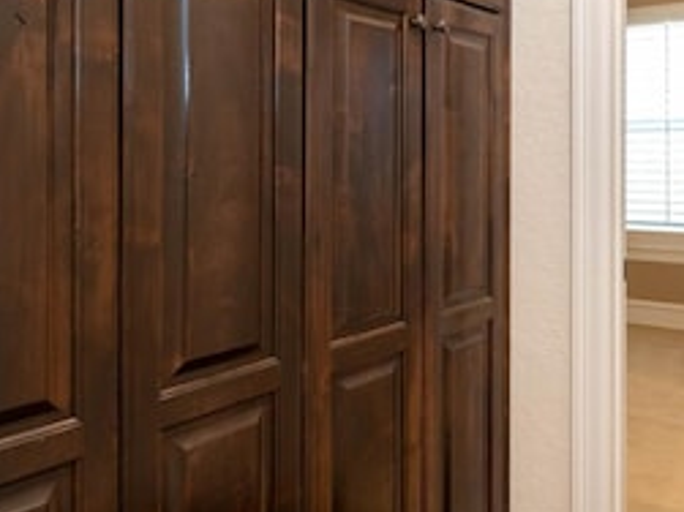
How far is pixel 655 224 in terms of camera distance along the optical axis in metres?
5.15

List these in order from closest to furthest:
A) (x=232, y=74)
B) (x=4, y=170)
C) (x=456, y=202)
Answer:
(x=4, y=170)
(x=232, y=74)
(x=456, y=202)

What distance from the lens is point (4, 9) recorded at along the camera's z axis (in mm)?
1044

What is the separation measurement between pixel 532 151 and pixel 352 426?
0.85 metres

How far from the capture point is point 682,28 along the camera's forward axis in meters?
4.76

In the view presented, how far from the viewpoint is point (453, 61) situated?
175cm

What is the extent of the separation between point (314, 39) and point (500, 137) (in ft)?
2.35

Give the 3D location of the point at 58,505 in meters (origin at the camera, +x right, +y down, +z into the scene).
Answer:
(-0.37, 0.33, 1.19)

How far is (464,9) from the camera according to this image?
5.79 feet

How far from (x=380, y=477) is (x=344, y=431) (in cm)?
17

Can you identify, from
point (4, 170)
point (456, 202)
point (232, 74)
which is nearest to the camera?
point (4, 170)

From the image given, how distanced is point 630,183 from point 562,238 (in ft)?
11.9

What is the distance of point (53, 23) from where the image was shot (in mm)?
1088

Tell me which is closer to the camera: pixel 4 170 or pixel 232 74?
pixel 4 170

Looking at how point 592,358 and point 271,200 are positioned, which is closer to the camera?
point 271,200

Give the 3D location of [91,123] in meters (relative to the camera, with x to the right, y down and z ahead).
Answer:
(-0.34, -0.20, 1.14)

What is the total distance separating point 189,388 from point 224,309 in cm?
13

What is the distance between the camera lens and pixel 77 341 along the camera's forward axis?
118 centimetres

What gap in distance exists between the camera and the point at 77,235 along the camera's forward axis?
45.4 inches

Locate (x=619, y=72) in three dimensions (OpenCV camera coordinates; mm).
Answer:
(719, -475, 1802)

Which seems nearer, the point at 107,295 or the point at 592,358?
the point at 107,295

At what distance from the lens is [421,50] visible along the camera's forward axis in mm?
1645

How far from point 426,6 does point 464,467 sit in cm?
113
